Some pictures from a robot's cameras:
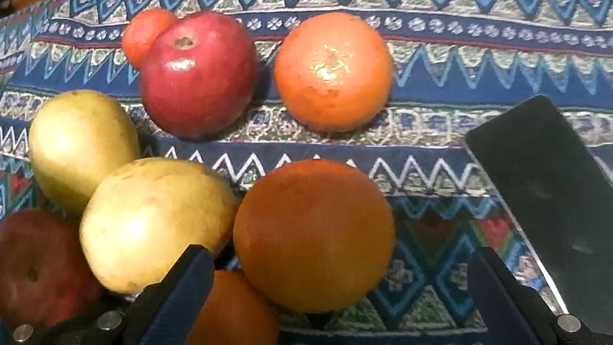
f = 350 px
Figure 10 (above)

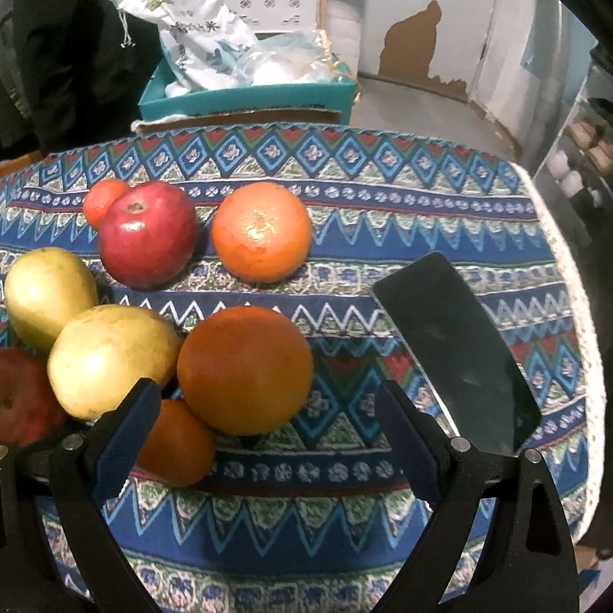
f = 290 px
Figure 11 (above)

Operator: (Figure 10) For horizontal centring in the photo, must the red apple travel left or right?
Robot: right
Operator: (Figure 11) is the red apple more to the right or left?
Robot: left
